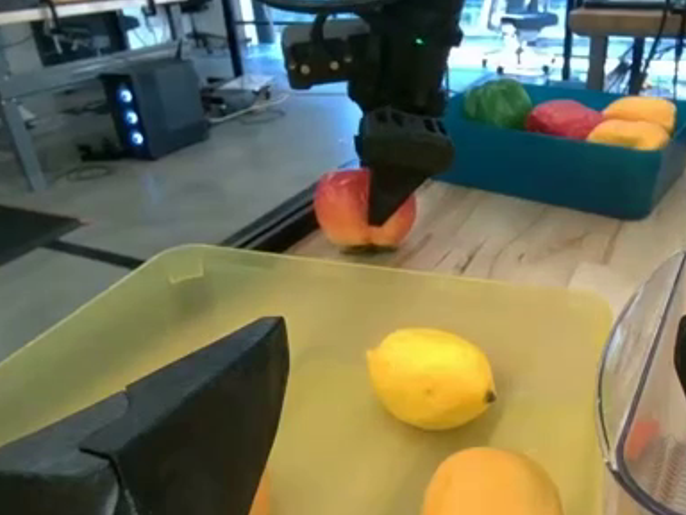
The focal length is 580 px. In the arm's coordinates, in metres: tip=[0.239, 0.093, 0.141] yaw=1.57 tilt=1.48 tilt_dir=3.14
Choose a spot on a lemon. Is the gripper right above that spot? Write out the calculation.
Lemon: pixel (429, 371)
Spot straight below the gripper: below the picture
Error right in the picture: about -0.012 m
Error up in the picture: about 0.132 m
Picture right, in the arm's axes = (cos(yaw), sin(yaw)) = (cos(1.57), sin(1.57)) = (0.001, 1.000)
Picture up, in the arm's axes = (-sin(yaw), cos(yaw)) = (-1.000, 0.001)
Move = error right * picture right + error up * picture up = -0.012 * (0.001, 1.000) + 0.132 * (-1.000, 0.001) = (-0.132, -0.012) m
New position = tip + move = (0.239, 0.093) + (-0.132, -0.012) = (0.107, 0.081) m
Length of the move = sqrt((-0.132)^2 + (-0.012)^2) = 0.133 m
Lined up (within 0.02 m)? 0.133 >= 0.02, so no
